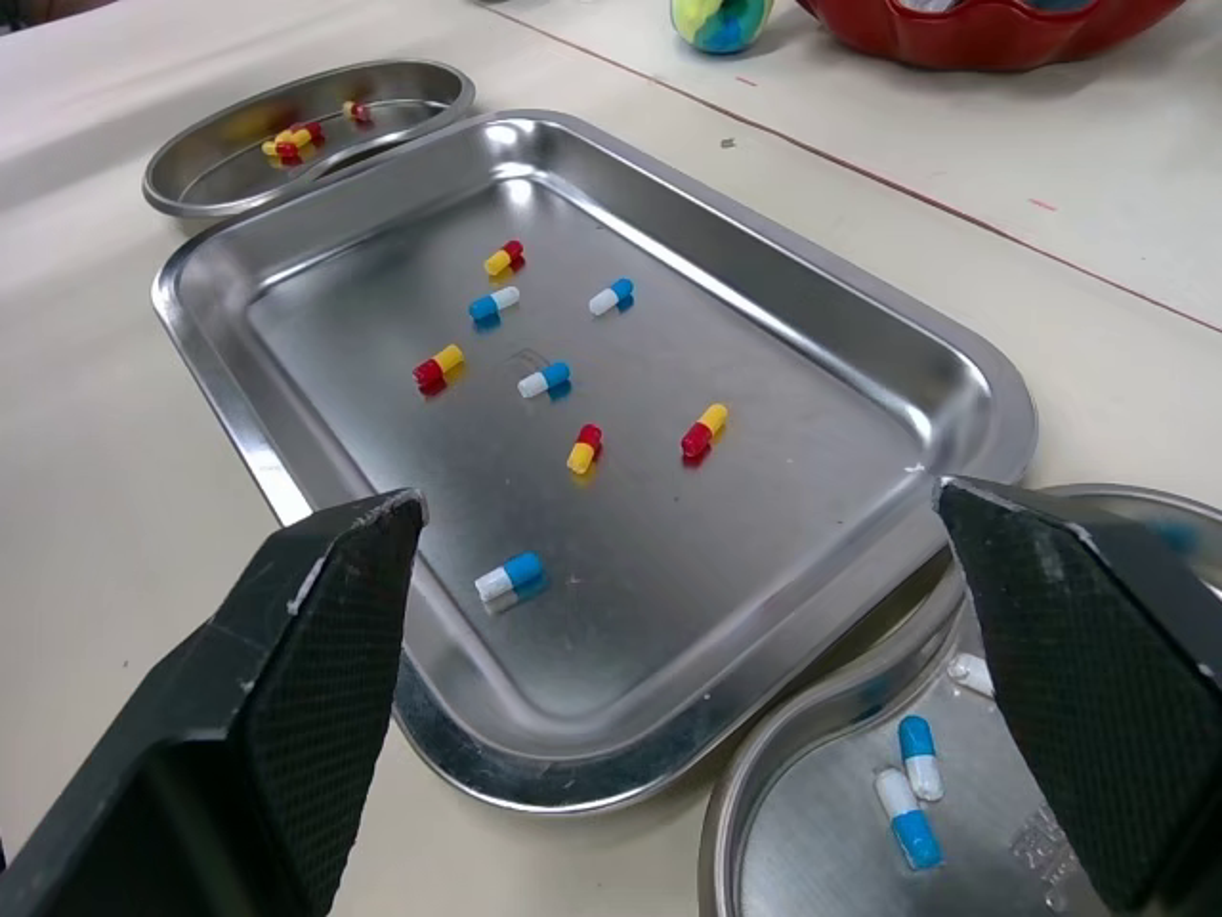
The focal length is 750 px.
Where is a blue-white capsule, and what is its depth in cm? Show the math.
Position in the image: (919, 753)
Endpoints: (911, 718), (929, 802)
Size in pixels = √((929 − 911)² + (802 − 718)²) = 86 px
Physical size ≈ 1.9 cm
Depth = focal length × physical size / size in pixels = 750 × 1.9 / 86 = 16.6 cm
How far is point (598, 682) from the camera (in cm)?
19.6
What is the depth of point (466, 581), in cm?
22.2
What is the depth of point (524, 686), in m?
0.20
